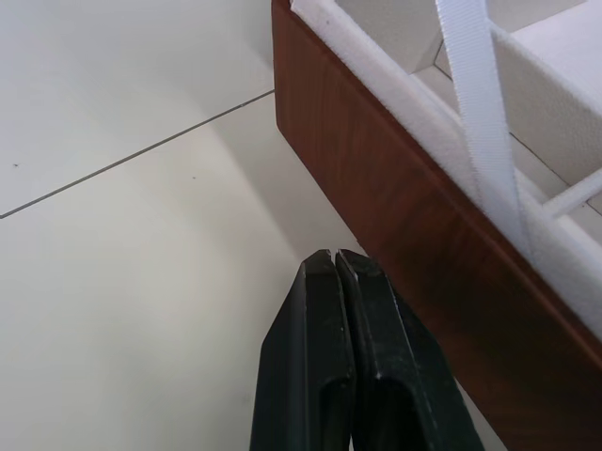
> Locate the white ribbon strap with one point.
column 475, row 103
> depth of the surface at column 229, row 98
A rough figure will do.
Somewhere near 7 in.
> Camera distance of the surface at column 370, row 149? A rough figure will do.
4 in, roughly.
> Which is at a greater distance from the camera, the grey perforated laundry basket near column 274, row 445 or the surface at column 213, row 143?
I can't tell, because I don't see any grey perforated laundry basket.
